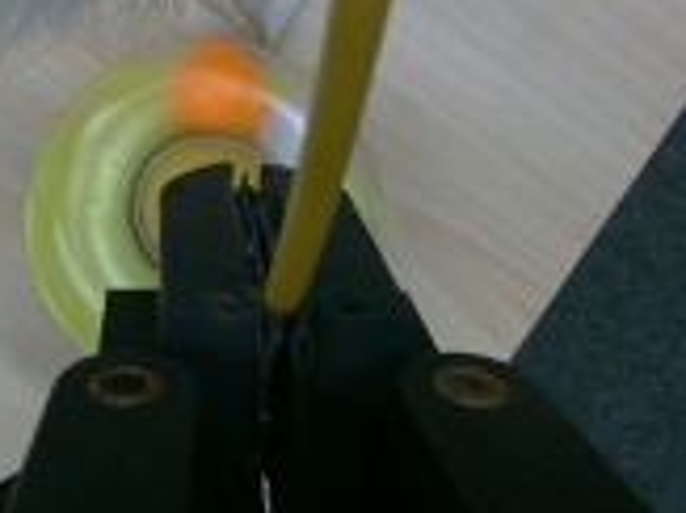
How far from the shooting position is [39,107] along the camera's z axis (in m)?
0.27

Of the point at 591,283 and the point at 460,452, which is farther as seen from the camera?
the point at 591,283

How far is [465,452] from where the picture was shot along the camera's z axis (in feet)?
0.23

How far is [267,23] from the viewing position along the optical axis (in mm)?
280

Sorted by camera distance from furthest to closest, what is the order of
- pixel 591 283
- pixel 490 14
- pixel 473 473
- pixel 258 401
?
1. pixel 591 283
2. pixel 490 14
3. pixel 258 401
4. pixel 473 473

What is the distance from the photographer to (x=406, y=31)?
0.969ft

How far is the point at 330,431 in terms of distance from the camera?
8.4 cm

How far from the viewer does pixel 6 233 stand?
0.27 m

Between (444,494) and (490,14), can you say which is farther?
(490,14)

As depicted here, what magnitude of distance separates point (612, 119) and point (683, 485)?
88.4cm

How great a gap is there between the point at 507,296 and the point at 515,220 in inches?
0.97

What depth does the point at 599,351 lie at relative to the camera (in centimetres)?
106.7

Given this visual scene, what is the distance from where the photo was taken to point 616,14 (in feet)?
1.02

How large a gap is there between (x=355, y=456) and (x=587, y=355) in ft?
3.33

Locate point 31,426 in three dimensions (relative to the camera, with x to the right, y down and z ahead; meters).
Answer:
(-0.097, 0.054, 0.278)

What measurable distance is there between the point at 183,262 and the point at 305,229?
0.02 metres

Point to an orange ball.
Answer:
(216, 90)

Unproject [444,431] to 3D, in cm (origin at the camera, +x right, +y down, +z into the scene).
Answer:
(0.7, 1.3, 7.1)
